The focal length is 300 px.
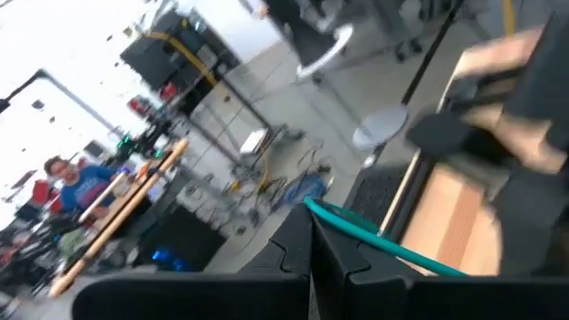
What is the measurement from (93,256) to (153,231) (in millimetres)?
416

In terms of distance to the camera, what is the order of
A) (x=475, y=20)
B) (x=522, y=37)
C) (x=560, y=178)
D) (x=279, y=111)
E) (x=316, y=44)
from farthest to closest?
1. (x=279, y=111)
2. (x=475, y=20)
3. (x=316, y=44)
4. (x=522, y=37)
5. (x=560, y=178)

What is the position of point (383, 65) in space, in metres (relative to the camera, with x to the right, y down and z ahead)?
(0.856, -0.817, 2.560)

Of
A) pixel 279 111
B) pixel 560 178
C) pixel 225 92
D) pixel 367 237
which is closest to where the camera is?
pixel 367 237

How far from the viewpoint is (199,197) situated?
8.733 ft

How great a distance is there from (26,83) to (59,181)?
2.519ft

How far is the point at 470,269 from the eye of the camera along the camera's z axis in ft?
1.05

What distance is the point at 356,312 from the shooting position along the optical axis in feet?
0.19

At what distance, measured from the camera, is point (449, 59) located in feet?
6.53

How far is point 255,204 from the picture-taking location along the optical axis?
2431 millimetres

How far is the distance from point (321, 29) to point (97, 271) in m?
2.15

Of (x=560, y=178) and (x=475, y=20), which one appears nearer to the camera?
(x=560, y=178)

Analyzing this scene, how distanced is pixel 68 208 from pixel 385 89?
263.9cm

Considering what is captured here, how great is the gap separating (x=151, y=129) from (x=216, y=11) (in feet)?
9.75

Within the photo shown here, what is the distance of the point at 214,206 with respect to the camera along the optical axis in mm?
2741

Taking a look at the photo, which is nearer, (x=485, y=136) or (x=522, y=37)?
(x=485, y=136)

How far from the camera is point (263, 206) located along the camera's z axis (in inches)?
91.14

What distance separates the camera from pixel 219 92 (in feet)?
8.75

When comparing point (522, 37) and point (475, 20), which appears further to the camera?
point (475, 20)

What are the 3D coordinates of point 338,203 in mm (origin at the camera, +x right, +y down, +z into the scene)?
(319, 255, 1738)

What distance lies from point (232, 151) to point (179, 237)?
1142 millimetres

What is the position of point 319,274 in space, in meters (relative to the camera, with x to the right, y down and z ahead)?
(0.010, 0.032, 0.082)

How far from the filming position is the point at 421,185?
1.427ft
